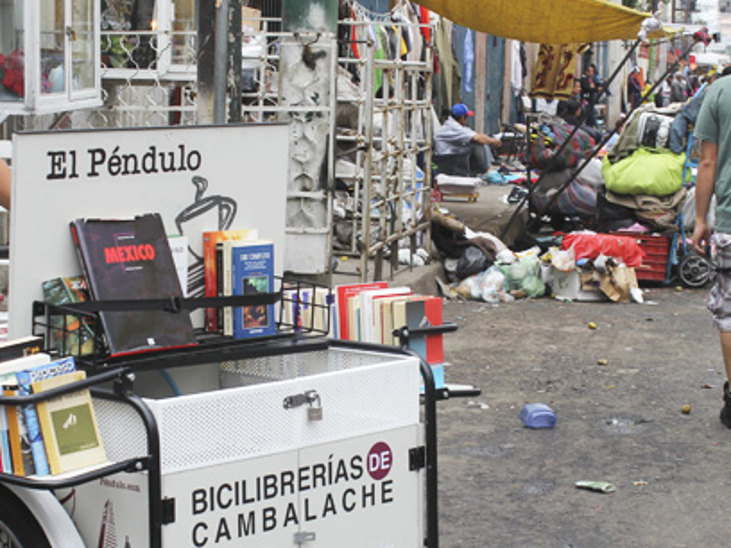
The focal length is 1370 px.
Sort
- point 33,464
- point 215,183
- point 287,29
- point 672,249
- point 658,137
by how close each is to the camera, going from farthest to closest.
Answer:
1. point 658,137
2. point 672,249
3. point 287,29
4. point 215,183
5. point 33,464

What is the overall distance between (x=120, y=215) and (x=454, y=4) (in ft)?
32.1

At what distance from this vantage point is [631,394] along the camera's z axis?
7.96m

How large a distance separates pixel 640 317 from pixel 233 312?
24.1ft

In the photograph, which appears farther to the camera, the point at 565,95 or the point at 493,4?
the point at 565,95

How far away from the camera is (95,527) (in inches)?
128

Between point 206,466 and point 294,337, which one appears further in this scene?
point 294,337

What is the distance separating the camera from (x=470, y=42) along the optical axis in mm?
28918

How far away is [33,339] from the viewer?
3.30 m

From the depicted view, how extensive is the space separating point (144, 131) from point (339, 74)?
23.4 feet

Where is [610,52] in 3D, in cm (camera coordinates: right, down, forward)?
(880, -797, 4974)

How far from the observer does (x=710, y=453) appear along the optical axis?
666 centimetres

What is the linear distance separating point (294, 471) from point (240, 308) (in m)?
0.62

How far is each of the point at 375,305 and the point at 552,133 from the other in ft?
35.8

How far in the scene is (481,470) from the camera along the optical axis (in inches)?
249

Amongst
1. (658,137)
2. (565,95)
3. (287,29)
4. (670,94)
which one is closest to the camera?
(287,29)

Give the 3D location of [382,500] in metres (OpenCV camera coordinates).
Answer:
(0.05, 0.60, 3.64)

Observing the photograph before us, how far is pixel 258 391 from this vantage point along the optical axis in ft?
10.8

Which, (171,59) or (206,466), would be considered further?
(171,59)

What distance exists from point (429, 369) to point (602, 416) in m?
3.84

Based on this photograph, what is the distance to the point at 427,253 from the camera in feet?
40.3

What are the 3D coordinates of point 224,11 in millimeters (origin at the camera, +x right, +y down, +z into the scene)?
(-622, -1159, 6050)

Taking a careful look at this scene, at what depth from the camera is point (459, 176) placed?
15970 millimetres
